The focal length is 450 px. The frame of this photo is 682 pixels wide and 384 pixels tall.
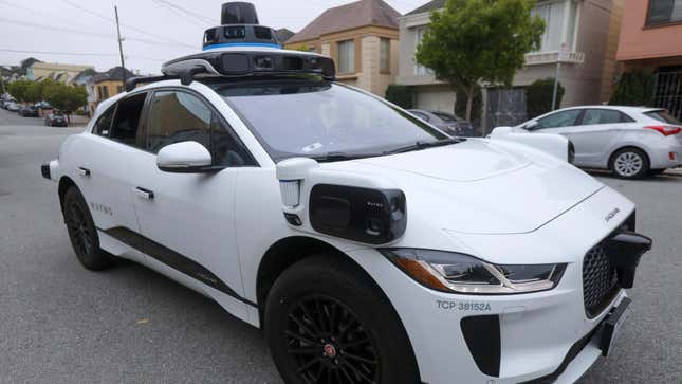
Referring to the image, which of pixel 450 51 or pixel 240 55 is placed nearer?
pixel 240 55

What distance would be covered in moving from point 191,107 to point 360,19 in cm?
2454

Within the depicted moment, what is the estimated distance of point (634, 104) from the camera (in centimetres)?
1432

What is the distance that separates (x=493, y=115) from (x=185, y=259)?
19047 mm

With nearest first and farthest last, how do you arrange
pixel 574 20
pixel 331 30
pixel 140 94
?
pixel 140 94 → pixel 574 20 → pixel 331 30

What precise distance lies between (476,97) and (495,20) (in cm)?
636

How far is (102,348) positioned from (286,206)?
1718mm

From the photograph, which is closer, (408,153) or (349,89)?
(408,153)

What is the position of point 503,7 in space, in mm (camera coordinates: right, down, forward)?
(4871, -5504, 13461)

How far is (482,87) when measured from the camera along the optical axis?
1833cm

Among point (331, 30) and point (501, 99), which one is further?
point (331, 30)

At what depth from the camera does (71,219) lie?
13.2 ft

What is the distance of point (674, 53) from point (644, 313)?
46.6ft

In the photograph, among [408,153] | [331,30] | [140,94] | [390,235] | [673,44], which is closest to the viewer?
[390,235]

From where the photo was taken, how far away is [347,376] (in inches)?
75.5

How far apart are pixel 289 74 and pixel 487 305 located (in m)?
2.08

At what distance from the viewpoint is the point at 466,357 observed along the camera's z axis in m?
1.57

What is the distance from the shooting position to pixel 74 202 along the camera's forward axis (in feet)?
12.7

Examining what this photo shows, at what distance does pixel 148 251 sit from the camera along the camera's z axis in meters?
2.98

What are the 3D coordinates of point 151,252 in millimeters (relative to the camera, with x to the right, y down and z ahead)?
(-1241, 395, 2951)

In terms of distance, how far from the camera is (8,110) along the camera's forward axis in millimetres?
71062

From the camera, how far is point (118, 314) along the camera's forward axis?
3.14 m

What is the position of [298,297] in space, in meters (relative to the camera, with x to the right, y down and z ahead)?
(-0.19, 0.47, 1.98)
